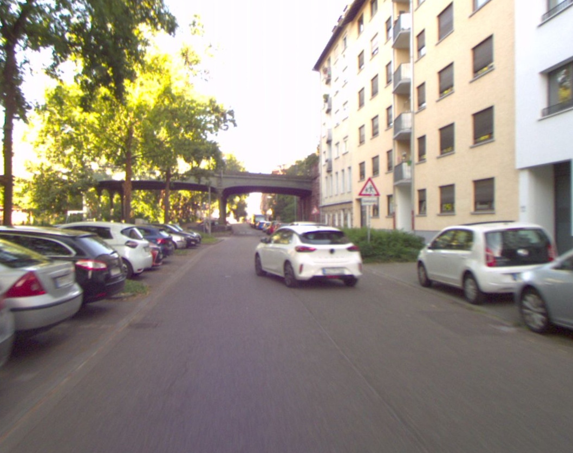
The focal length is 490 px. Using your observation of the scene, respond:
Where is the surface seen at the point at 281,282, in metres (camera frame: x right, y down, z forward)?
(-0.20, 1.48, 13.05)

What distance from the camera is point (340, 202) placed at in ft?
143

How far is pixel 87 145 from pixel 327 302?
676 inches

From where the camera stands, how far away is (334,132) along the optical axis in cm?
4607

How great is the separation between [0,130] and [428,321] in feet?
31.2

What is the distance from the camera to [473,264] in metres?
9.49

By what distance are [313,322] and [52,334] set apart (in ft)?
13.8

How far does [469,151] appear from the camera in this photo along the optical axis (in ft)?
70.1

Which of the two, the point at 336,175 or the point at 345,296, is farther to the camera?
the point at 336,175

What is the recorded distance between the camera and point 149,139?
69.6ft

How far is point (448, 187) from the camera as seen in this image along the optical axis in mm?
23538

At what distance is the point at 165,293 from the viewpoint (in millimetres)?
11398

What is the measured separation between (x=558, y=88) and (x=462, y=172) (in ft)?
19.5

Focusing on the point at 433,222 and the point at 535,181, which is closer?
the point at 535,181

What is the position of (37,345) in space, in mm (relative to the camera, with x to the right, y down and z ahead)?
(-2732, 1305, 5120)

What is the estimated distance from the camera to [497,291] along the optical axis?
9159mm

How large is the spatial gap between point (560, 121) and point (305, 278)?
32.9 ft

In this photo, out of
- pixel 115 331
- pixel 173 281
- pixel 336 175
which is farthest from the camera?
pixel 336 175

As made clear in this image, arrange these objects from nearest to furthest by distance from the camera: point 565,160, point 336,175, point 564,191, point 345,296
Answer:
point 345,296 < point 565,160 < point 564,191 < point 336,175

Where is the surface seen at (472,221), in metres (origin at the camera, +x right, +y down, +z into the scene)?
(7.50, -0.21, 21.13)

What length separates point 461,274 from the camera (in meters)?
9.86

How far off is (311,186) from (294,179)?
2.64 meters

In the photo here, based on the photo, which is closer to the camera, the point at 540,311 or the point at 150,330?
the point at 540,311
